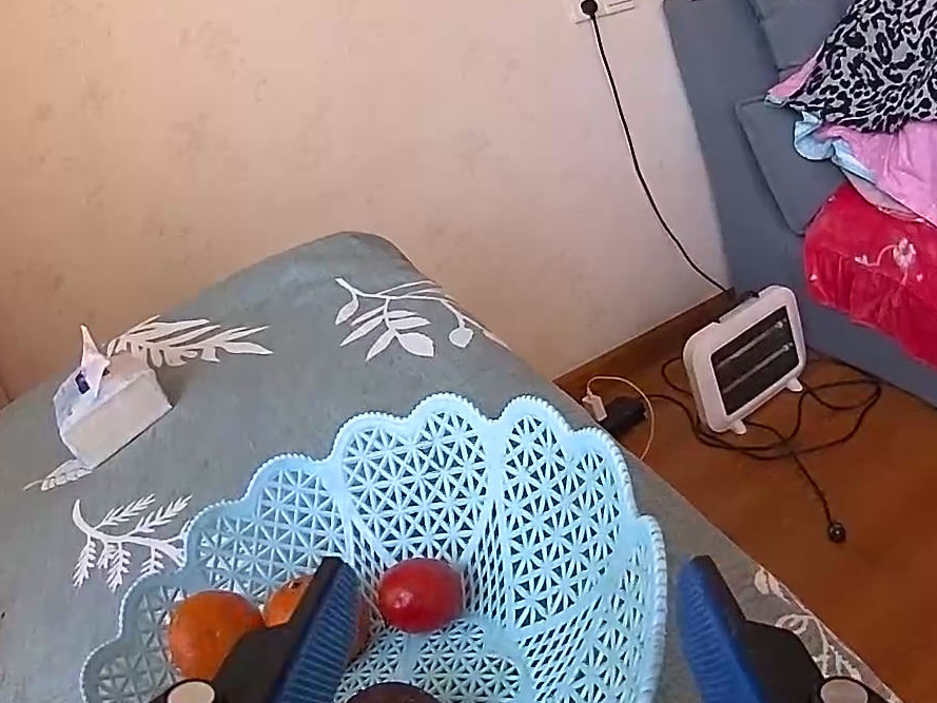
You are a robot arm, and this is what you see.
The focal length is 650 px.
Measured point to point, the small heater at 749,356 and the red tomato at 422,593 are 127 cm apart.
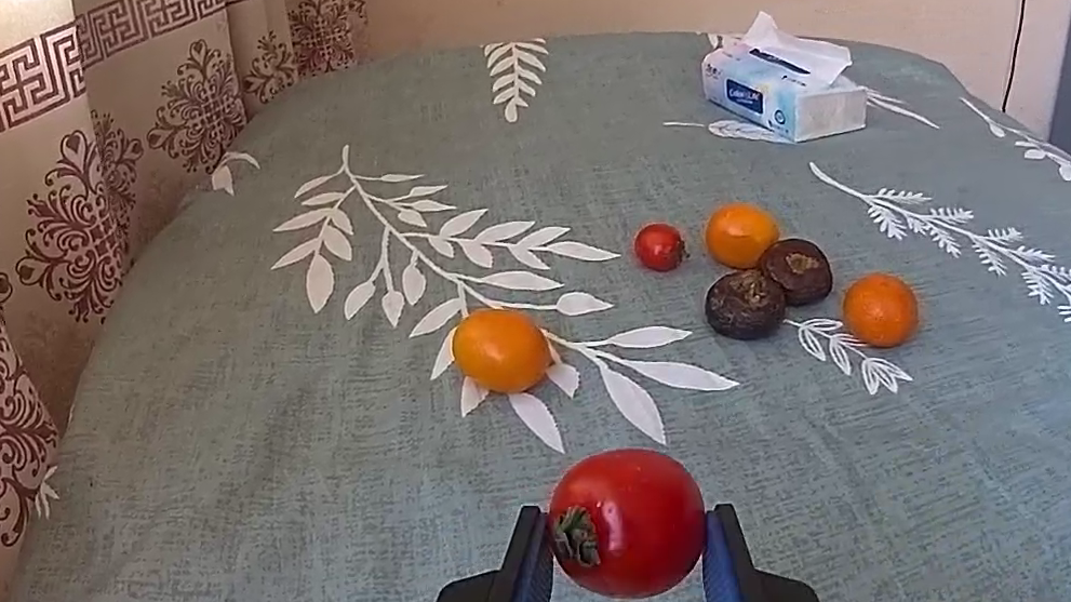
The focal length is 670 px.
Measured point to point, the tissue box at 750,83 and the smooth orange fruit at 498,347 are 37 cm apart.
